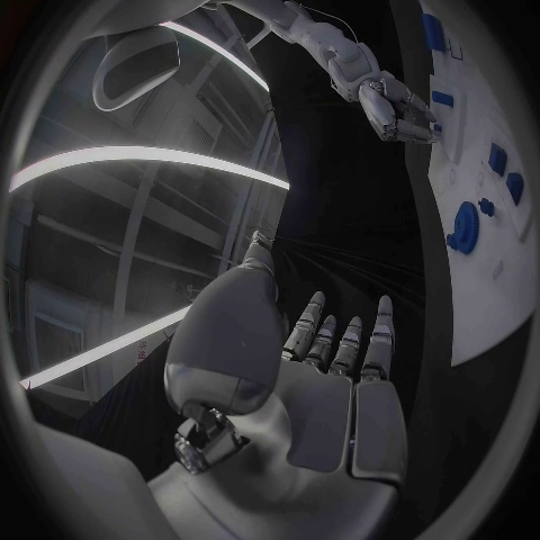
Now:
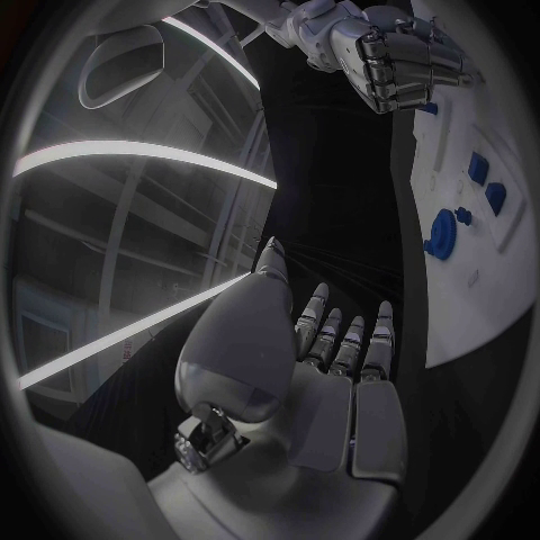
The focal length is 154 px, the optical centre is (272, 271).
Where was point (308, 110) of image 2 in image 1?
[319, 109]
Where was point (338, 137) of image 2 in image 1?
[349, 135]
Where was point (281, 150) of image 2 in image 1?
[293, 149]
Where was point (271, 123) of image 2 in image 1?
[282, 123]
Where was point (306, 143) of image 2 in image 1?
[318, 142]
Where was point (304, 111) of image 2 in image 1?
[314, 110]
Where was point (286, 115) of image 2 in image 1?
[296, 114]
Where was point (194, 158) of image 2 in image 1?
[205, 161]
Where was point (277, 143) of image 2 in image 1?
[288, 143]
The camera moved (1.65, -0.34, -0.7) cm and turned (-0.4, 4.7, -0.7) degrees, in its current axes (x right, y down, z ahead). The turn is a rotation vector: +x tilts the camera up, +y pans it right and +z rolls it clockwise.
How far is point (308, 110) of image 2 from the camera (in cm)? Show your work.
Match in image 1: (319, 109)
Lens distortion: too large to triangulate
Depth by eye: about 97.7 cm
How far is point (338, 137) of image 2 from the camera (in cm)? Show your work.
Match in image 1: (349, 135)
Lens distortion: too large to triangulate
Depth by eye: about 101.9 cm
